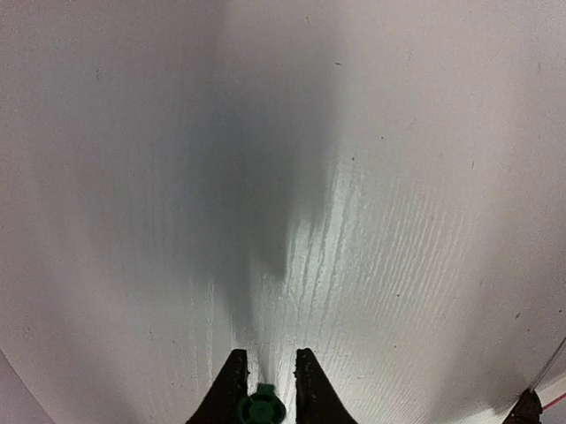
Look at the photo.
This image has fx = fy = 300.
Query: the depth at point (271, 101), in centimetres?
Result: 8.8 cm
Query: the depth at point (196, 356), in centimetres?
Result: 13.1 cm
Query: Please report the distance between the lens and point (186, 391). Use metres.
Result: 0.144 m
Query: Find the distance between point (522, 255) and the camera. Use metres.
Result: 0.118 m
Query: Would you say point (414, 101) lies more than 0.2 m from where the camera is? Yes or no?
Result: no
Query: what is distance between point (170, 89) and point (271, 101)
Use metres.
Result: 0.032 m
